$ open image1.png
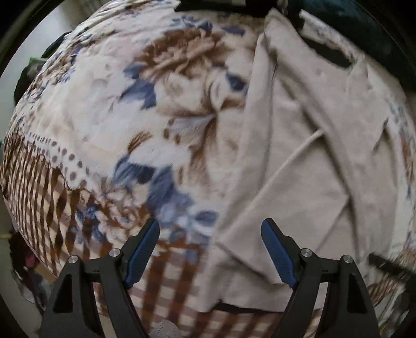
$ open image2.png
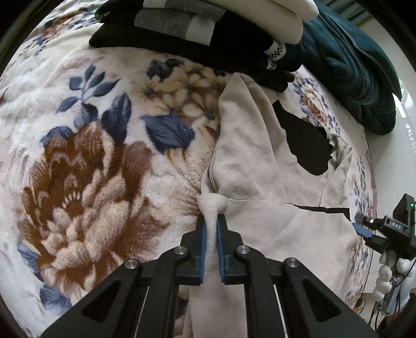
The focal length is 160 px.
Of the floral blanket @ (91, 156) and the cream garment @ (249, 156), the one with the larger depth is the cream garment.
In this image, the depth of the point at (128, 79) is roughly 123 millimeters.
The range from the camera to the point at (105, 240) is 90 millimeters.
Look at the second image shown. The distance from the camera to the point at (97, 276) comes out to 79 millimeters.
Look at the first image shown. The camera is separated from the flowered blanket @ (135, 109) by 148 millimeters.
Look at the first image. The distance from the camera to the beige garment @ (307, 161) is 131 millimeters.
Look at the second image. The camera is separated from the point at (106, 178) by 101 millimeters.
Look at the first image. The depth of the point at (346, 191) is 122 millimeters.
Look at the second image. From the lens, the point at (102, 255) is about 86 millimeters away.
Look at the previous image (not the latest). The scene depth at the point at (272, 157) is 135 millimeters.
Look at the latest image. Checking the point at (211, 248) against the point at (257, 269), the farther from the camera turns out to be the point at (211, 248).
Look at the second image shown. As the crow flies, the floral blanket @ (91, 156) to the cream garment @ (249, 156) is 134 millimeters.
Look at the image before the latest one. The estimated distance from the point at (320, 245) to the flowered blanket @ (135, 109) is 233 millimeters.
